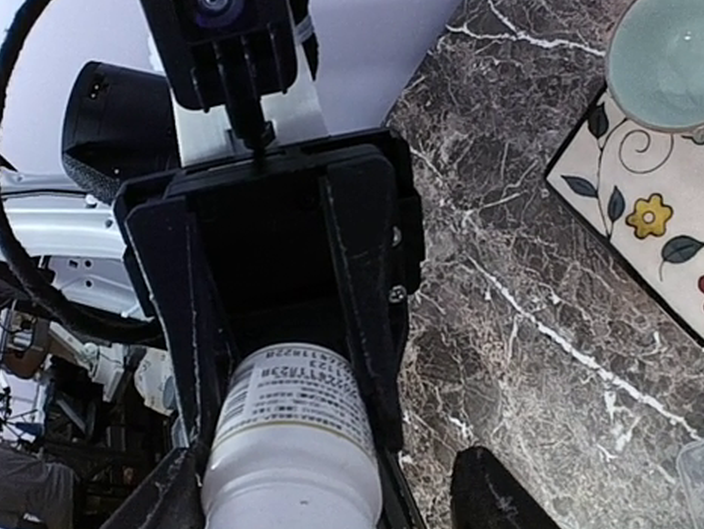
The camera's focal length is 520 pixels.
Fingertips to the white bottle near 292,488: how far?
1.0 inches
